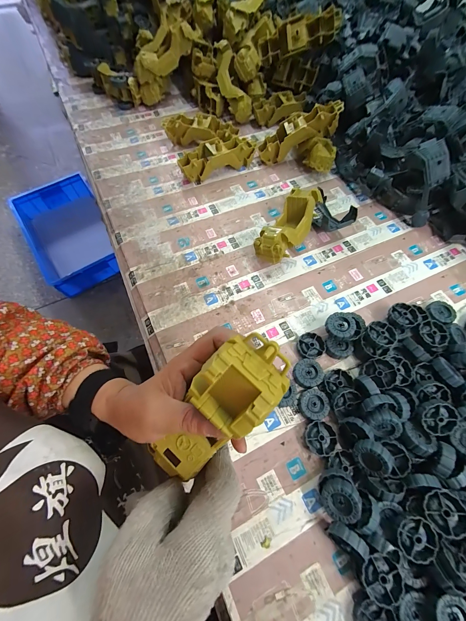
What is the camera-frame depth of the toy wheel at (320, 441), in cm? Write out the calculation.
Edge pixels: (320, 421), (320, 457)
Real size parallel to the image plane ≈ 4.5 cm
Size in the image = 457 − 421 = 36 px
Focal length ≈ 250 px
Depth = focal length × real size / size in the image = 250 × 4.5 / 36 = 31.2 cm
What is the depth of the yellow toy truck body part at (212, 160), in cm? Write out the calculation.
Edge pixels: (180, 169), (255, 144)
Real size parallel to the image plane ≈ 16.7 cm
Size in the image = √((255 − 180)² + (169 − 144)²) = 79 px
Depth = focal length × real size / size in the image = 250 × 16.7 / 79 = 52.8 cm
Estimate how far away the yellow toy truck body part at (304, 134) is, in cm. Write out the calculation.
Edge pixels: (258, 151), (336, 151)
Real size parallel to the image plane ≈ 16.3 cm
Size in the image = 336 − 258 = 78 px
Depth = focal length × real size / size in the image = 250 × 16.3 / 78 = 52.2 cm
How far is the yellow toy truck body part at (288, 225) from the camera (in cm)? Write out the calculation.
Edge pixels: (318, 188), (263, 260)
Real size parallel to the image plane ≈ 15.7 cm
Size in the image = √((318 − 263)² + (260 − 188)²) = 91 px
Depth = focal length × real size / size in the image = 250 × 15.7 / 91 = 43.1 cm
